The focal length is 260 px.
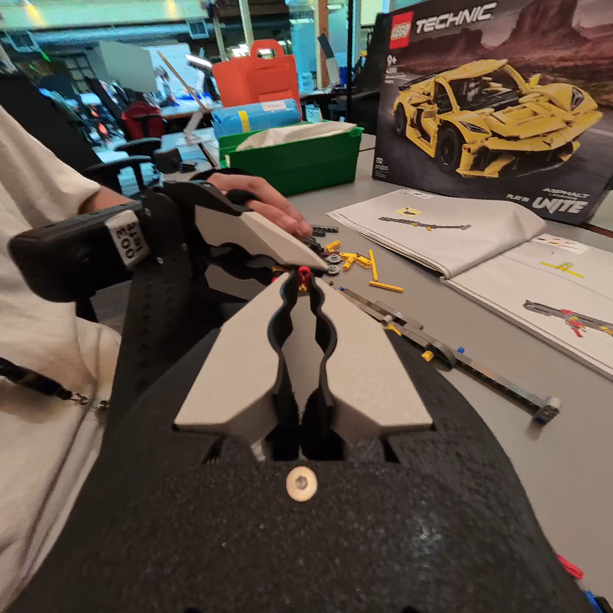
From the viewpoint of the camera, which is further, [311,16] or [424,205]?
[311,16]

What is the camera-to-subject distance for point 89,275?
17.2 cm

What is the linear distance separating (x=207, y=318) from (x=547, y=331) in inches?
12.52

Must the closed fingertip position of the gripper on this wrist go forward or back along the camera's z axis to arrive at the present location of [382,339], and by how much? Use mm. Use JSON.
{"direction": "back", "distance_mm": 61}

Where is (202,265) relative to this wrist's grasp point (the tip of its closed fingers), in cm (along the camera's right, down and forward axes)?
(-8.2, -1.8, 5.3)

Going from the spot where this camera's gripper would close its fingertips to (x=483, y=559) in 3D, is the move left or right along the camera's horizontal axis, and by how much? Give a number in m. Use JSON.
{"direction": "right", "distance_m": 0.029}

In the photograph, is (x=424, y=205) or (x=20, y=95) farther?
(x=20, y=95)

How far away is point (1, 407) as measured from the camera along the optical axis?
17.9 centimetres

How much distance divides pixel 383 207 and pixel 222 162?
428mm

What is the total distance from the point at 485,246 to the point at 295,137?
39.8 centimetres

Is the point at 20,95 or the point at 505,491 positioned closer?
the point at 505,491

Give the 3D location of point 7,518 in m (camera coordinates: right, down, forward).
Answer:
(-0.179, 0.127, 0.154)

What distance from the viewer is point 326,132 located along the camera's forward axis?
0.523 meters

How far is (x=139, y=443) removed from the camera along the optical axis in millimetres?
60

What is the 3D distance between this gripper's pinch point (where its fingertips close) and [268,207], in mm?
71

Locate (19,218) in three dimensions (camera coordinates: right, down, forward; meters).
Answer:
(-0.289, -0.089, 0.259)

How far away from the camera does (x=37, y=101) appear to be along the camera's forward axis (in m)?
1.034

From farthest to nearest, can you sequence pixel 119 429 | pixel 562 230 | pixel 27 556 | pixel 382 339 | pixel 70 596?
pixel 562 230, pixel 27 556, pixel 382 339, pixel 119 429, pixel 70 596

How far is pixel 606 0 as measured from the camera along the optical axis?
27.2 centimetres

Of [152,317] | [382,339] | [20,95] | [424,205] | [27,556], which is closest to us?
[382,339]

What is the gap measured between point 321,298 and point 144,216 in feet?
0.581

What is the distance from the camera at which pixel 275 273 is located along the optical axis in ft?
0.560

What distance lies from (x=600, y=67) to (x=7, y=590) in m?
0.683

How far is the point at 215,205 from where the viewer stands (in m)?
0.169

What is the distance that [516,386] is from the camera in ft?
0.635

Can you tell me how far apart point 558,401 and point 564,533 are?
2.81 inches

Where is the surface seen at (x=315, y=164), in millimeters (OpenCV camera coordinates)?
(19, -296, 537)
